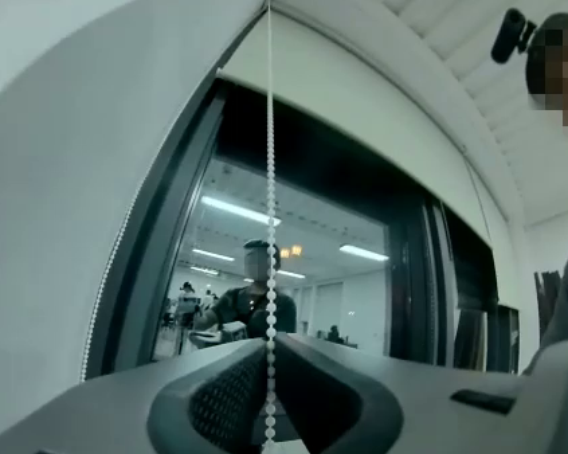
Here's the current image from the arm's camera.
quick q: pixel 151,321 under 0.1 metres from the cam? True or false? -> False
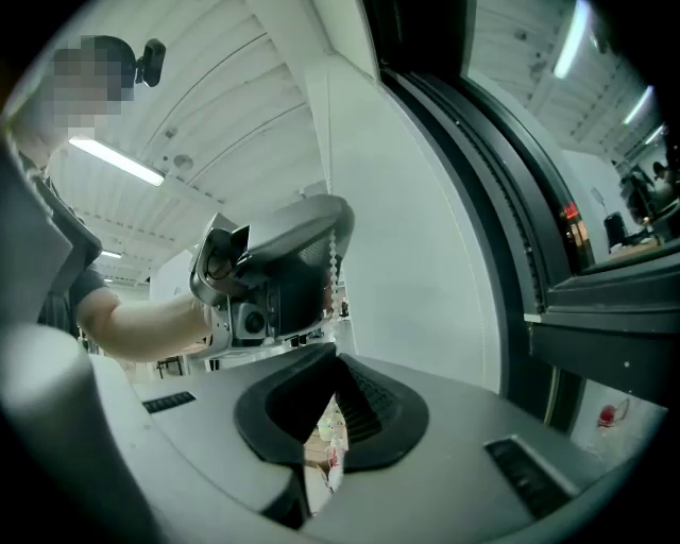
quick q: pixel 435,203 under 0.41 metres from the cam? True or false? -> True
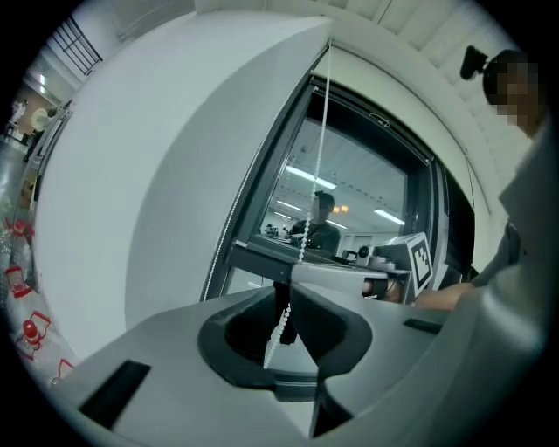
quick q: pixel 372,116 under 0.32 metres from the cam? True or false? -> False
